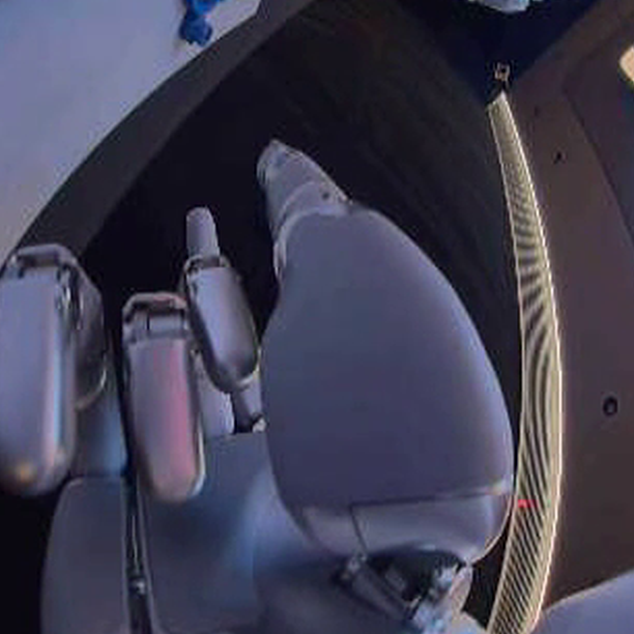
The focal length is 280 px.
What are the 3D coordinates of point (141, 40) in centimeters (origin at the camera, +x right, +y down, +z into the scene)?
(-10.7, -13.7, 11.4)

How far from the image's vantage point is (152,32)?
117 millimetres

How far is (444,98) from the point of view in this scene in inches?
55.65

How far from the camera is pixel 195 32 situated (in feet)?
0.473

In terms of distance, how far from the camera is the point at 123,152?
0.184 metres

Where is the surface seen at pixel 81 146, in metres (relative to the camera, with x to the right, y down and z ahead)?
(-0.146, -0.082, 0.118)

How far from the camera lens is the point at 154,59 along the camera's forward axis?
13.8 cm

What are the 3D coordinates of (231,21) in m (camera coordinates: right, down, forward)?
(-0.083, -0.245, 0.210)

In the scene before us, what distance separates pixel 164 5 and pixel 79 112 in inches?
3.10

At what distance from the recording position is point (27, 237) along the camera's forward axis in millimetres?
110

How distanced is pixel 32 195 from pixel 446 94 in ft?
6.556

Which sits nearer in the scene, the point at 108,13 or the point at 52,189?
the point at 108,13

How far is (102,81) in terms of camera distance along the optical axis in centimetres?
10.4

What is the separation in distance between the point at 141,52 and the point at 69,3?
3.08 inches

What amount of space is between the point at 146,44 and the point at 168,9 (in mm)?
25

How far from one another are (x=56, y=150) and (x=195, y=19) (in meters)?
0.124

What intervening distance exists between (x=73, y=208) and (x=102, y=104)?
0.250 feet

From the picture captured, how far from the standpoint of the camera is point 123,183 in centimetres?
21.4

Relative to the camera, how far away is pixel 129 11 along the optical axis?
0.088m
